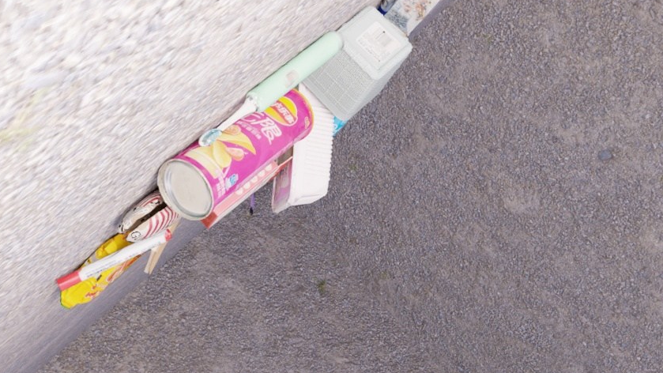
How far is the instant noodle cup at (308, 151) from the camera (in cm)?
100.8
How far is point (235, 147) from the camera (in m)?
0.761
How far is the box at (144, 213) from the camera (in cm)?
84.3
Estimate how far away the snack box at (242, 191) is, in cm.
96.0
